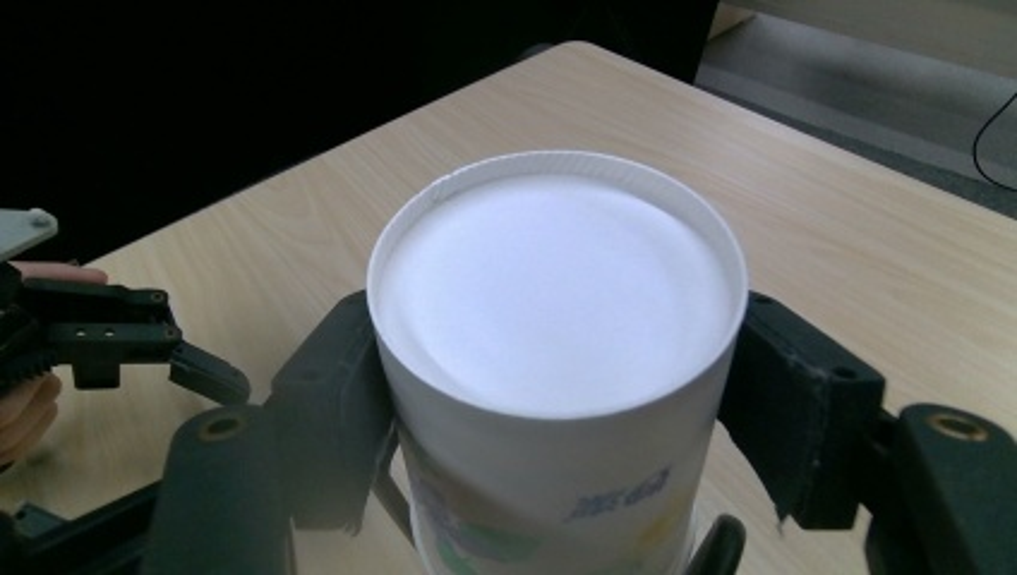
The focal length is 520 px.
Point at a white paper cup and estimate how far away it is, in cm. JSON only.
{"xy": [560, 281], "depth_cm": 7.7}
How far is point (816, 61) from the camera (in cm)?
179.2
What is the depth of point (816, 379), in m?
0.07
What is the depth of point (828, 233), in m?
0.34
